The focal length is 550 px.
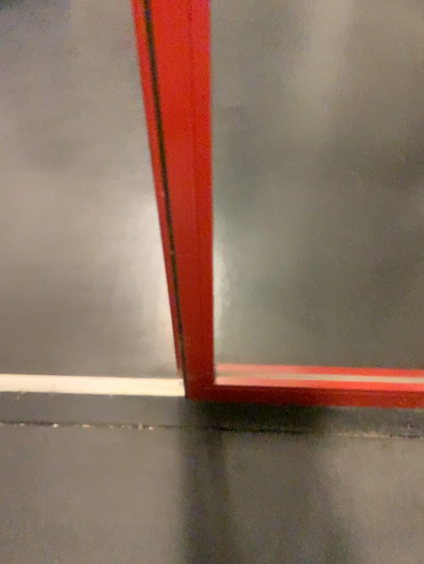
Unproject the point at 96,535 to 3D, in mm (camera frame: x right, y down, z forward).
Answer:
(-237, 524, 1136)

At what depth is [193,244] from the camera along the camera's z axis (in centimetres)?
86

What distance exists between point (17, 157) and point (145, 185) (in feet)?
1.54

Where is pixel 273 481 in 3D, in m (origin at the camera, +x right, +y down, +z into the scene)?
(0.13, 0.44, 1.20)

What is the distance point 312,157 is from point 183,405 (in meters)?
1.00

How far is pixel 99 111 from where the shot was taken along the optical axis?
2.03 metres

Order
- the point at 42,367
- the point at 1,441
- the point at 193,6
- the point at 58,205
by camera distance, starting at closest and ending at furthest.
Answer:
the point at 193,6 < the point at 1,441 < the point at 42,367 < the point at 58,205

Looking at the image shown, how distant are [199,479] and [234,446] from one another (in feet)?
0.36

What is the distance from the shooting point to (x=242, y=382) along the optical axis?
1246mm

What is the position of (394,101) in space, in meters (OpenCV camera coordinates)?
(0.69, -0.69, 2.09)

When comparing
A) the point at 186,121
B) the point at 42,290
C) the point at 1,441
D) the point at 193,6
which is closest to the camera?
the point at 193,6

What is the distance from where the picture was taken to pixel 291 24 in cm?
243

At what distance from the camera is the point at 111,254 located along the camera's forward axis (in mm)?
1605

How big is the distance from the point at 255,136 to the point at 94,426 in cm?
115

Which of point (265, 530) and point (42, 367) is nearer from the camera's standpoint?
point (265, 530)

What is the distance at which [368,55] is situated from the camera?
2273 mm

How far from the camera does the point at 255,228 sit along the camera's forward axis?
65.9 inches

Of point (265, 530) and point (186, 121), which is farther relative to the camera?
point (265, 530)

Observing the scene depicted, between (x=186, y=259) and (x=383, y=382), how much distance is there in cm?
61

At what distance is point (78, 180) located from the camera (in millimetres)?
1798

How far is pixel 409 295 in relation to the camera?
4.98 ft

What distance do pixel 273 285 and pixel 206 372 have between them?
450mm
